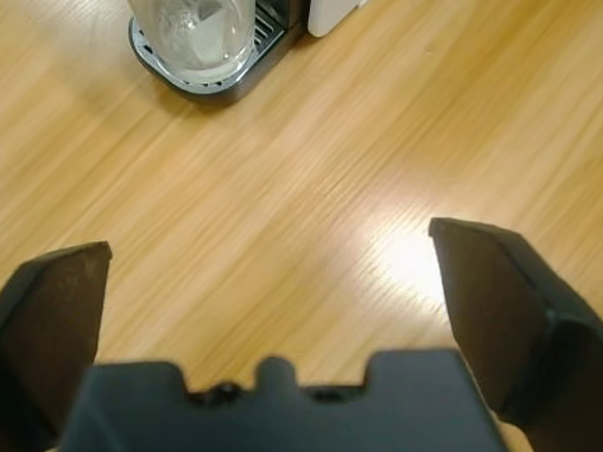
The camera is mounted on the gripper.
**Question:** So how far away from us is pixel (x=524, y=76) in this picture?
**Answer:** 314mm.

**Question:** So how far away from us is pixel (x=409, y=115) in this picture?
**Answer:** 300mm.

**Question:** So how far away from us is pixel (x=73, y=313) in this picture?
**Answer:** 93mm.

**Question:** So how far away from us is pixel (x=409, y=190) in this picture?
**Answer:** 286mm.

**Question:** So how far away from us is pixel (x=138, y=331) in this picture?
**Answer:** 248mm.

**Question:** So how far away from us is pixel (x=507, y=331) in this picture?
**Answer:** 87mm.

